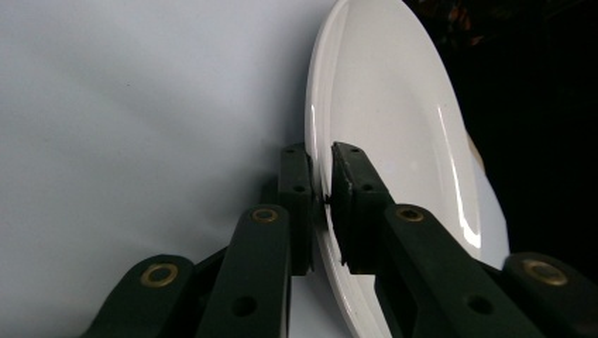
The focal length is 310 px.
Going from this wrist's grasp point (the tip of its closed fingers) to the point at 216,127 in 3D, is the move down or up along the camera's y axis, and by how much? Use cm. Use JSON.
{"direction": "up", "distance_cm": 1.9}

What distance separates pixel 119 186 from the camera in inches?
2.73

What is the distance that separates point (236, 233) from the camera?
2.53 inches

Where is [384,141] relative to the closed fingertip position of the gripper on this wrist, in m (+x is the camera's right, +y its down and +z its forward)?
(0.037, -0.022, 0.056)

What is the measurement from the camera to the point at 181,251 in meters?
0.077

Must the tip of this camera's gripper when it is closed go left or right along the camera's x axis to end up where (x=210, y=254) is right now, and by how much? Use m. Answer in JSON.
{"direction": "left", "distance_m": 0.034}

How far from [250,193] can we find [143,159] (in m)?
0.034

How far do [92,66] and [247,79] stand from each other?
47mm

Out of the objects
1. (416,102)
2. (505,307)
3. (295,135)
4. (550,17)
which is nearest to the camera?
(505,307)

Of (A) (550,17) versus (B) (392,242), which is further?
(A) (550,17)

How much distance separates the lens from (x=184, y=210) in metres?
0.080

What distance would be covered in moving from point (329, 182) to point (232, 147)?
3.3cm

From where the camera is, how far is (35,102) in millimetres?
61

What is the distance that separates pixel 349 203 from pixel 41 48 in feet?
0.253

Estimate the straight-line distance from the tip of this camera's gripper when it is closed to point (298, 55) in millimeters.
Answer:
58

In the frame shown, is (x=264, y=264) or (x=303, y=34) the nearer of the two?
(x=264, y=264)

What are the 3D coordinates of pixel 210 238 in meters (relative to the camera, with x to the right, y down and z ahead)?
(-0.024, 0.019, 0.084)

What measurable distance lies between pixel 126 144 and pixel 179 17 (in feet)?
0.141

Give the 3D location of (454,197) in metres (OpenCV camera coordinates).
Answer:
(0.116, 0.022, 0.224)

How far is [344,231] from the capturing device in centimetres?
8.4

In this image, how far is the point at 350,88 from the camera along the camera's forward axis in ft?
0.485

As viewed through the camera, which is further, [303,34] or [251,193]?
[303,34]

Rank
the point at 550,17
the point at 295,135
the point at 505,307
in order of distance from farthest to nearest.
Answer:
the point at 550,17 → the point at 295,135 → the point at 505,307

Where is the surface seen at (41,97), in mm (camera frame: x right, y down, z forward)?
(-52, -14, 62)

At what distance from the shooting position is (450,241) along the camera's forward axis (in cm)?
6.3

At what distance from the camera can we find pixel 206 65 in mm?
94

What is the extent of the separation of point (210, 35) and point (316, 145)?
4.9 cm
